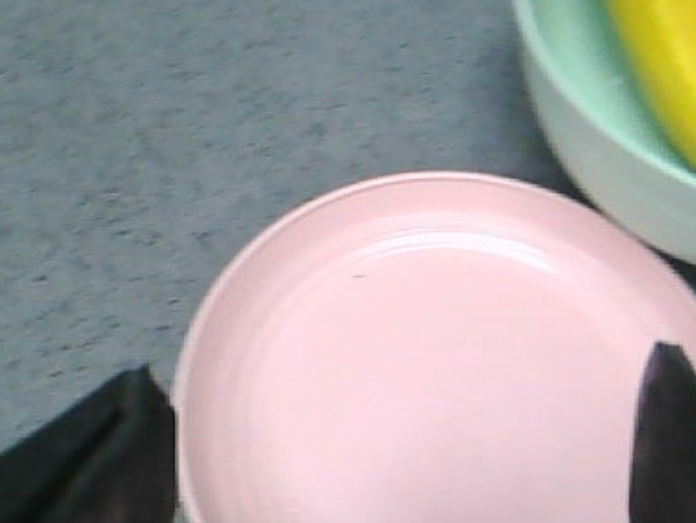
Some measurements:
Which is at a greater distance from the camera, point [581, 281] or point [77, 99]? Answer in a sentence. Between point [77, 99] and point [581, 281], the one that lies farther from the camera is point [77, 99].
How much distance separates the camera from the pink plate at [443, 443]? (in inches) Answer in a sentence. From the viewpoint of this photo, the pink plate at [443, 443] is 12.9 inches away.
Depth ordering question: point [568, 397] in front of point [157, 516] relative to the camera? no
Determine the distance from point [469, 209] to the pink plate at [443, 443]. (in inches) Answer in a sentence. The distance from point [469, 209] to the pink plate at [443, 443] is 3.8 inches.
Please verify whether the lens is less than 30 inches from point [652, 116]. yes
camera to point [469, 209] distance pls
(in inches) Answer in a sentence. Along the camera's viewing axis, point [469, 209] is 14.5 inches out.
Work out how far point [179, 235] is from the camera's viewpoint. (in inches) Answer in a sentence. The camera depth at point [179, 235] is 15.1 inches.
